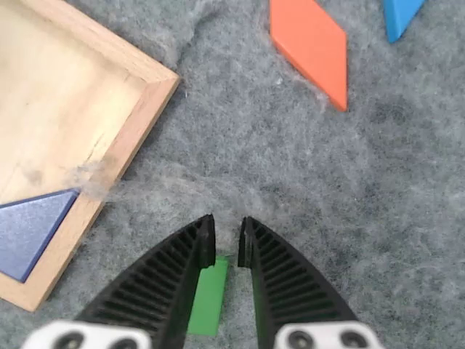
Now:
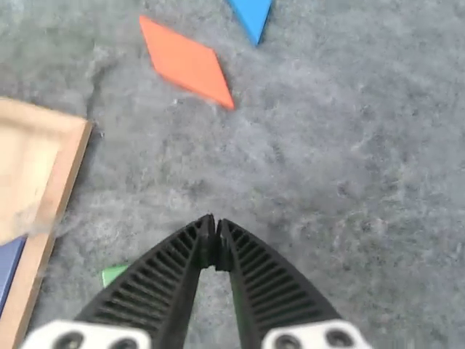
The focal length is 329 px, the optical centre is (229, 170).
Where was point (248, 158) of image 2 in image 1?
[335, 171]
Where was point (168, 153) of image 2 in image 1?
[253, 139]
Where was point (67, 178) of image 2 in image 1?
[139, 138]
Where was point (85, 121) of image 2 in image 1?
[175, 76]
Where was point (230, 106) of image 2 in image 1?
[342, 108]
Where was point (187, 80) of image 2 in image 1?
[304, 62]
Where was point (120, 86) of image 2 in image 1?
[222, 42]
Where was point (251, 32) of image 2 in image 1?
[396, 23]
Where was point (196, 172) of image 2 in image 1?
[277, 171]
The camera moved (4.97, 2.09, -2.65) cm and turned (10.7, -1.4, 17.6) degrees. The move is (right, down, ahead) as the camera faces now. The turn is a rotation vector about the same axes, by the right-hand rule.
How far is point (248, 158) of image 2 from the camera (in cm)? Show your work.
In image 1: (335, 171)
Lens distortion: small
With the camera's turn undone = (335, 171) rotated by (-10.7, 1.4, -17.6) degrees = (350, 198)
Shift in x = 350 - 248 = 102 px
Pixels from centre = 350 - 229 = 121 px
Depth = (focal length · move right - pixels from centre · move ahead) / shift = (329 · 4.97 - 121 · (-2.65)) / 102 = (1635.13 - (-320.65)) / 102 = 1955.78 / 102 = 19.2 cm
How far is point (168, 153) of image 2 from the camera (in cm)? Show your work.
In image 1: (253, 139)
Lens distortion: small
With the camera's turn undone = (253, 139) rotated by (-10.7, 1.4, -17.6) degrees = (260, 193)
Shift in x = 260 - 168 = 92 px
Pixels from centre = 260 - 229 = 31 px
Depth = (focal length · move right - pixels from centre · move ahead) / shift = (329 · 4.97 - 31 · (-2.65)) / 92 = (1635.13 - (-82.15)) / 92 = 1717.28 / 92 = 18.7 cm
